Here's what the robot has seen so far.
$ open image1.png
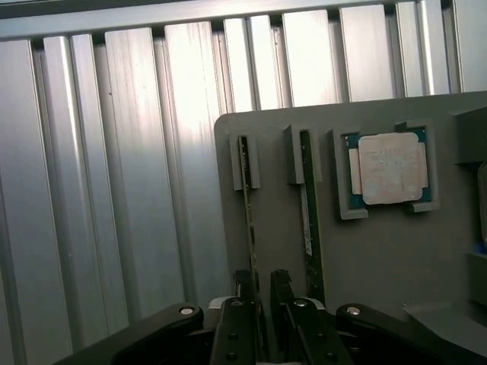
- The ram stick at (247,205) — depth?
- The ram stick at (247,205) appears at a camera distance of 6.7 inches.
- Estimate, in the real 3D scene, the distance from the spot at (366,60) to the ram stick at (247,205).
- The straight-line distance between the spot at (366,60) and the ram stick at (247,205) is 5.2 inches.
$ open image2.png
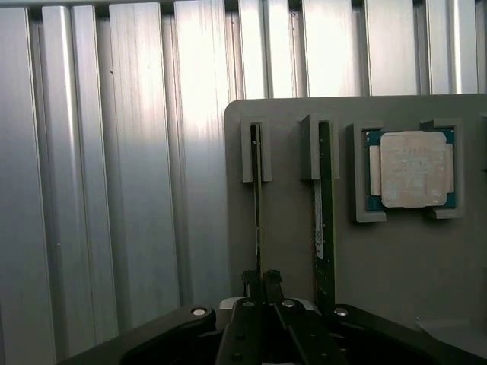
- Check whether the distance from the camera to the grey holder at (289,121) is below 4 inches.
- no
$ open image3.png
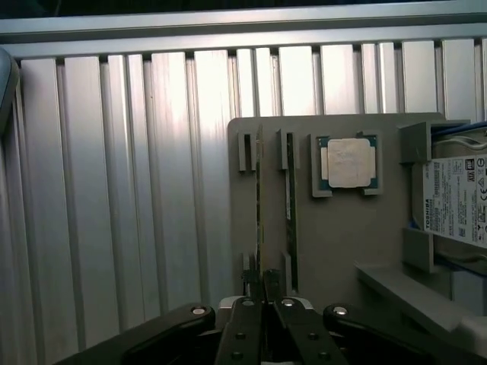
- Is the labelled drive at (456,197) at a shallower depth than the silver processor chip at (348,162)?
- yes
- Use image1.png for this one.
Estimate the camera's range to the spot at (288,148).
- Measured from the camera, the spot at (288,148) is 7.4 inches away.
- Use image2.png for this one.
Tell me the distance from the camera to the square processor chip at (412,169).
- The camera depth at the square processor chip at (412,169) is 6.6 inches.
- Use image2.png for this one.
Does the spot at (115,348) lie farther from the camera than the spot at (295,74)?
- no
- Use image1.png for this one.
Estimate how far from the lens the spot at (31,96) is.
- The picture puts the spot at (31,96) at a depth of 7.8 inches.
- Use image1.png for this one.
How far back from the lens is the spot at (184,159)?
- Relative to the camera, the spot at (184,159) sits at a depth of 7.9 inches.
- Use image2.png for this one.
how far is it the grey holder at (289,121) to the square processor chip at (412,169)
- The segment joining the grey holder at (289,121) and the square processor chip at (412,169) has a length of 2.9 inches.
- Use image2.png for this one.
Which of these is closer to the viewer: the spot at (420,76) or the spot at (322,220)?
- Of the spot at (322,220) and the spot at (420,76), the one nearer the lens is the spot at (322,220).
